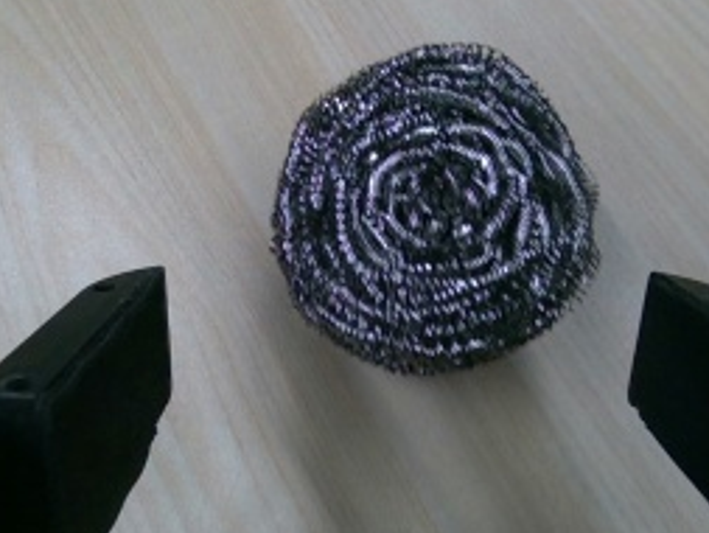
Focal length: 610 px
Work out how far the round steel-wool scourer at (432, 206) is from the spot at pixel (545, 161). Give it in cm. Use a full sentence.
=> The distance from the round steel-wool scourer at (432, 206) to the spot at pixel (545, 161) is 2.0 cm.
Work out how far the spot at pixel (376, 329) is from the spot at pixel (645, 74). Give it in cm. Use a full sentence.
=> The distance from the spot at pixel (376, 329) to the spot at pixel (645, 74) is 9.6 cm.
Work out how far the spot at pixel (189, 483) is from the spot at pixel (564, 385). Give it in cm. Use a full sentence.
=> The distance from the spot at pixel (189, 483) to the spot at pixel (564, 385) is 8.5 cm.
